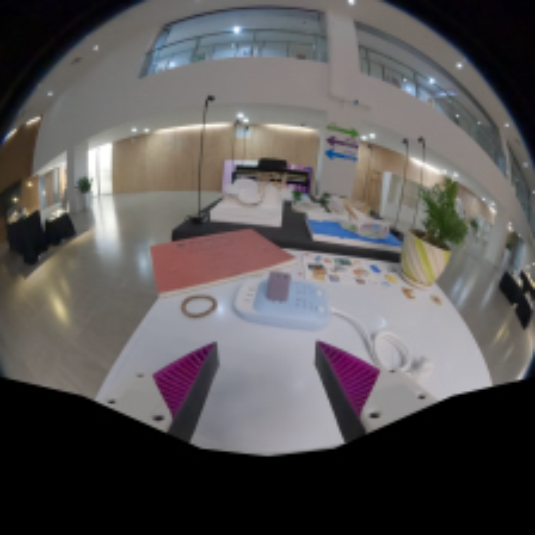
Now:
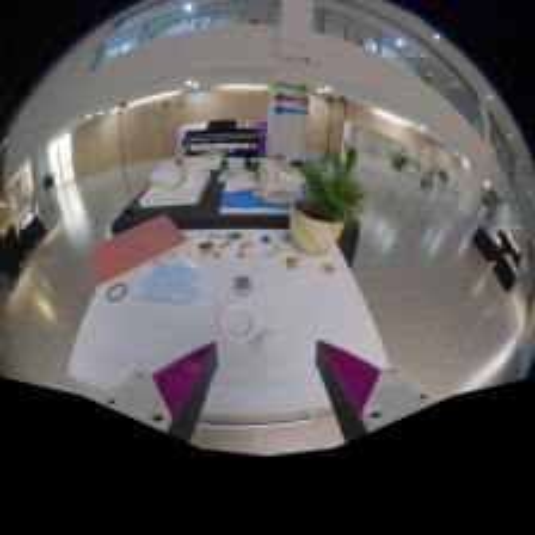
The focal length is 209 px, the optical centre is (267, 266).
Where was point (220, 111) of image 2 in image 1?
[268, 150]
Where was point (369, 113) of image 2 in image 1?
[406, 162]
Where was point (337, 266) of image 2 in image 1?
[441, 298]
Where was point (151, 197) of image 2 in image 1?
[224, 211]
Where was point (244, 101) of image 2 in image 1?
[291, 143]
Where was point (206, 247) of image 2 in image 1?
[318, 268]
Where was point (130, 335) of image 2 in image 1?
[236, 372]
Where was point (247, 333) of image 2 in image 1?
[401, 363]
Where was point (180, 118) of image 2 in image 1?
[227, 152]
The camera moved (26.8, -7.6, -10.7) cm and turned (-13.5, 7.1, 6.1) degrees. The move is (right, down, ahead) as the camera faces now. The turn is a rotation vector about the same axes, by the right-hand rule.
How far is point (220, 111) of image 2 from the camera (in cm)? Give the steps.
Match in image 1: (268, 150)
Lens distortion: too large to triangulate
Depth by eye ≈ 404.5 cm
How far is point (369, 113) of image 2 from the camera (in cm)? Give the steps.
Match in image 1: (406, 162)
Lens distortion: too large to triangulate
Depth by eye ≈ 394.7 cm
